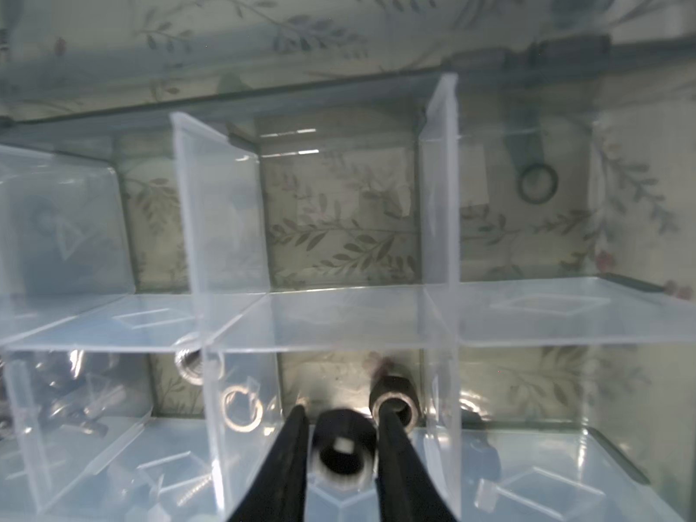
Along the viewing direction, how far away is the blurred black nut @ (342,451)? Roughly is fine. Answer in a sentence.
=> The image puts the blurred black nut @ (342,451) at a depth of 10 centimeters.
need to line up on the blurred black nut @ (342,451), how much each way
Roughly is fine. Answer in a sentence.
=> In the wrist camera view, aligning the jaws with the blurred black nut @ (342,451) takes a move of 0 centimeters to the right and 1 centimeter down.
